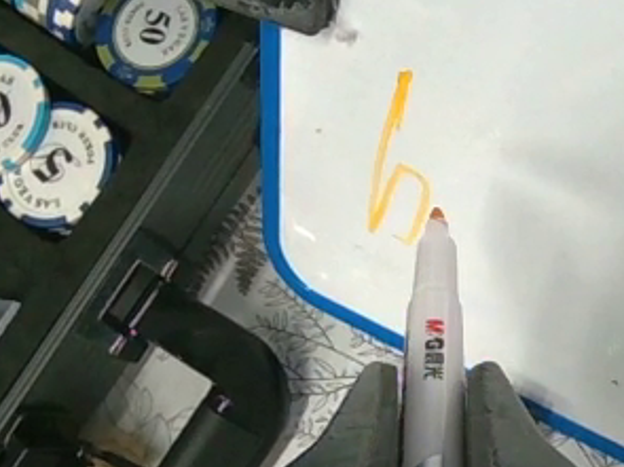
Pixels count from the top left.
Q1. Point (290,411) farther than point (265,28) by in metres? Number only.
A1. 0.070

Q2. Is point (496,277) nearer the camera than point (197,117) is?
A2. Yes

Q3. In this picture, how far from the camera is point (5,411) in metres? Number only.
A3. 0.278

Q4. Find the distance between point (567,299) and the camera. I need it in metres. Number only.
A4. 0.218

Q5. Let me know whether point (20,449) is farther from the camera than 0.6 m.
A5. No

